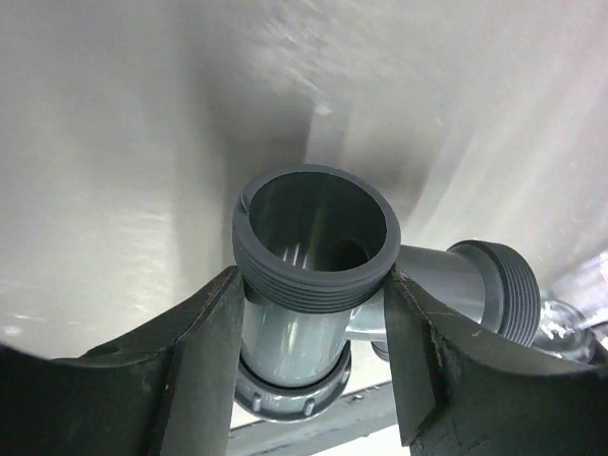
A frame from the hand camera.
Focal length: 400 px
<question>Work out how far pixel (12, 196) is from the camera's viewpoint. [millimetres]</question>
<answer>138 mm.</answer>
<question>Please determine whether pixel (38, 105) is closer to the camera than pixel (291, 369). Yes or no?</question>
<answer>Yes.</answer>
<question>Pixel (435, 211) or pixel (548, 323): which one is nearer the camera?</question>
<answer>Pixel (435, 211).</answer>
